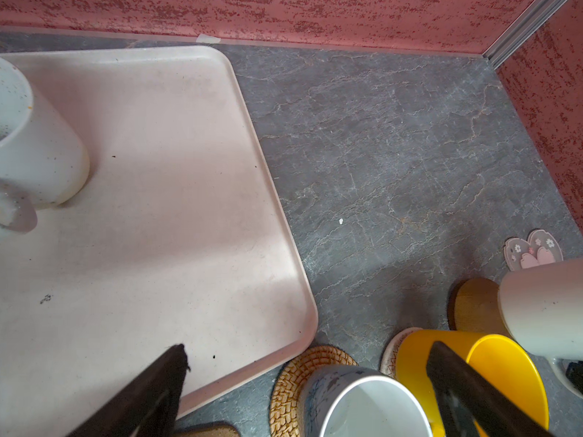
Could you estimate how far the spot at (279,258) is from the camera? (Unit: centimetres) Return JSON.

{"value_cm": 28.3}

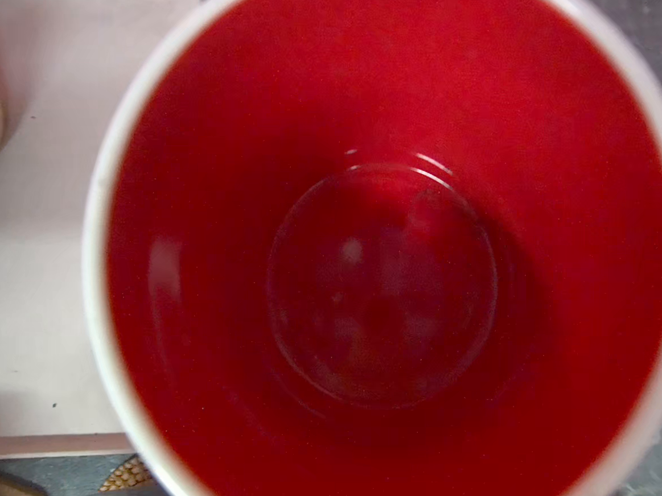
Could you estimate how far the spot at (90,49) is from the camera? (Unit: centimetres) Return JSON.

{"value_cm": 35.9}

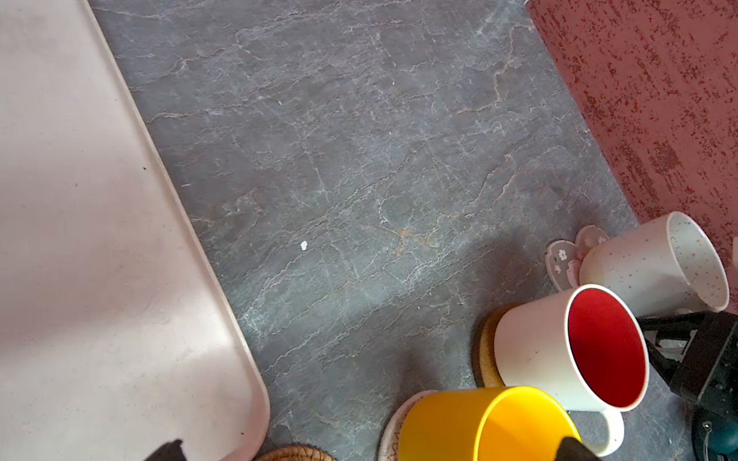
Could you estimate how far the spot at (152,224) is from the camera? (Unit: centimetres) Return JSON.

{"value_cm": 26.5}

